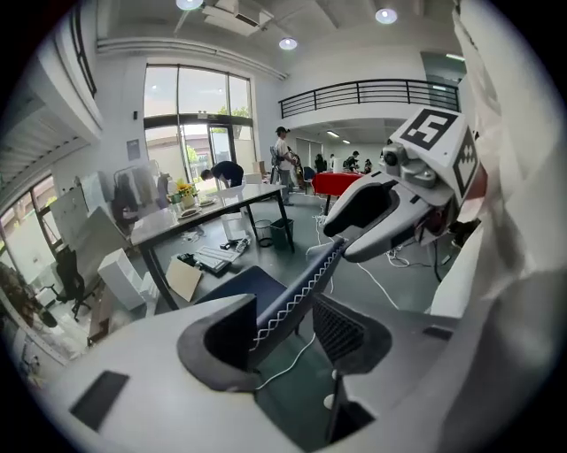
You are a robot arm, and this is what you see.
Of the table at 204,211 and the surface at 375,146, the more remote from the camera is the surface at 375,146.
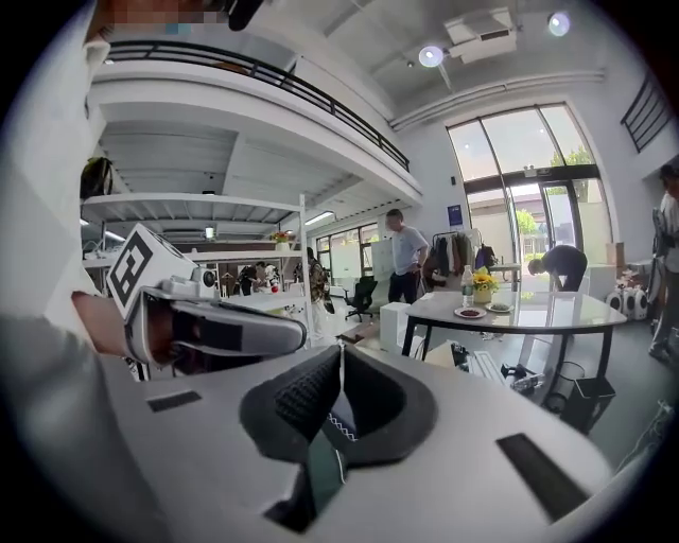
Of the surface at 451,213 and the surface at 375,174, the more remote from the camera is the surface at 451,213.
